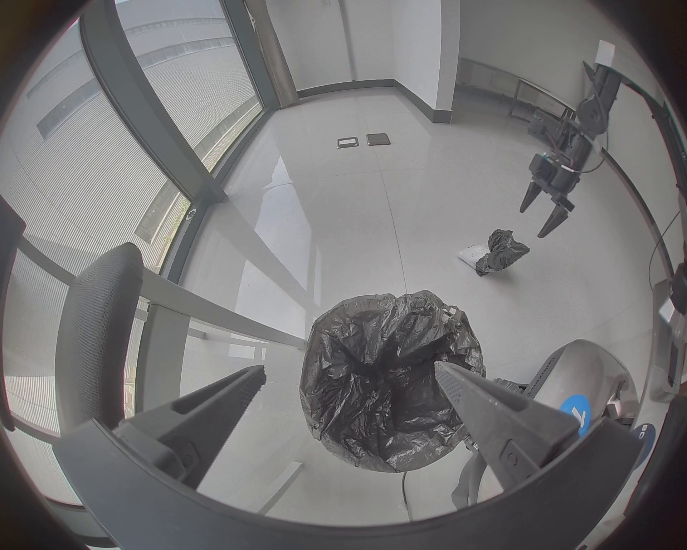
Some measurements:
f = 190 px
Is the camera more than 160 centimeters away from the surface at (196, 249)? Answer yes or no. No
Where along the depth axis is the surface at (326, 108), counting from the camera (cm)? 123.7 centimeters
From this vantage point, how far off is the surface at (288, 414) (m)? 0.403 meters
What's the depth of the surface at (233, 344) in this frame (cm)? 50.1 centimeters
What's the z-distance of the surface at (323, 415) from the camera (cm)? 20.3 centimeters
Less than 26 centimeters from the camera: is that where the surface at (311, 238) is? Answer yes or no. No
